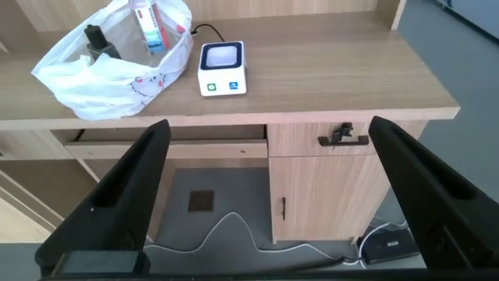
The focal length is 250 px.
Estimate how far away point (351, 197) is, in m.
0.726
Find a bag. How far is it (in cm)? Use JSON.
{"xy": [106, 89], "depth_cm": 48.0}
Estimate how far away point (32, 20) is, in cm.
87.8
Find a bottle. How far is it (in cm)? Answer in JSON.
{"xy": [154, 38], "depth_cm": 58.4}
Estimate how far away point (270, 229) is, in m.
1.130
